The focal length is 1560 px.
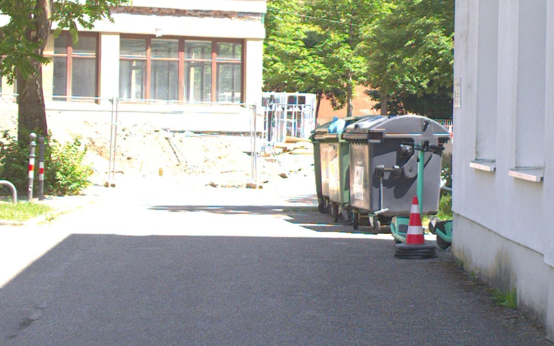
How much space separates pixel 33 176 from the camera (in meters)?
26.8

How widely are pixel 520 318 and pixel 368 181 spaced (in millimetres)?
8151

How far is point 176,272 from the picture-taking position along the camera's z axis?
14129 millimetres

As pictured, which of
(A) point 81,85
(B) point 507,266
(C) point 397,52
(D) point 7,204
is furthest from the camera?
(C) point 397,52

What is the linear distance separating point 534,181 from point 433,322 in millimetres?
1237

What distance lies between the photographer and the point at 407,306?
1195 cm

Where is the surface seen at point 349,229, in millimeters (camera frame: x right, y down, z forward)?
(925, 704, 19813)

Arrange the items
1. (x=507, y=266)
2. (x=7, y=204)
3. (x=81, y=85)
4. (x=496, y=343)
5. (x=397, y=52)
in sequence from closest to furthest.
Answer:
(x=496, y=343), (x=507, y=266), (x=7, y=204), (x=81, y=85), (x=397, y=52)

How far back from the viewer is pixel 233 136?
154 feet

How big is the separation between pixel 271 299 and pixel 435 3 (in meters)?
56.7

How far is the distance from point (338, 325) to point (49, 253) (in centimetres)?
568

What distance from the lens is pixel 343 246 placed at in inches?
665

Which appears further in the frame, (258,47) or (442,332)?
(258,47)

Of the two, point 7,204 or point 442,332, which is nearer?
point 442,332

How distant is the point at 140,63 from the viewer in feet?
226

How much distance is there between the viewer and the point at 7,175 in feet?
88.4

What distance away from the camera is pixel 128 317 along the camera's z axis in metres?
11.3

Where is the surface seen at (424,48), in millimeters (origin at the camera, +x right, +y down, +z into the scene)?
(6367, -5343, 67419)

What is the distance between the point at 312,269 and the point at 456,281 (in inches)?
61.6

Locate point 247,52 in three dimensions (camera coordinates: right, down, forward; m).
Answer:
(-1.12, -4.62, 60.34)

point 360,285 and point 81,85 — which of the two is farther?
point 81,85

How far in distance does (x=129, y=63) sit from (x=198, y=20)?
10.3 ft

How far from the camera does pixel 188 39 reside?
58.0 meters
